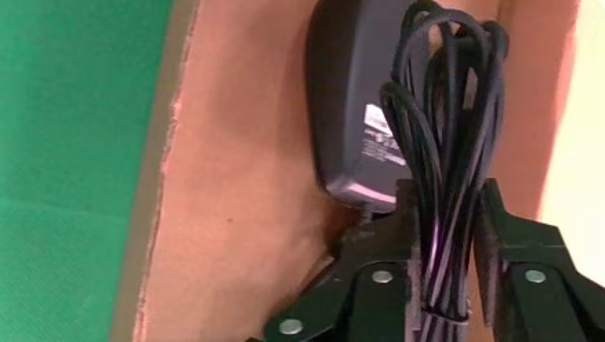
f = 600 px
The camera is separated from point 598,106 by 0.347 metres.
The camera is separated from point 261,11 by 0.265 metres.
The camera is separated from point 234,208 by 0.268 metres.
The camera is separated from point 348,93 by 0.255 metres.
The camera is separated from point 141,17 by 0.249 metres.
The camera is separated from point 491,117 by 0.137 metres.
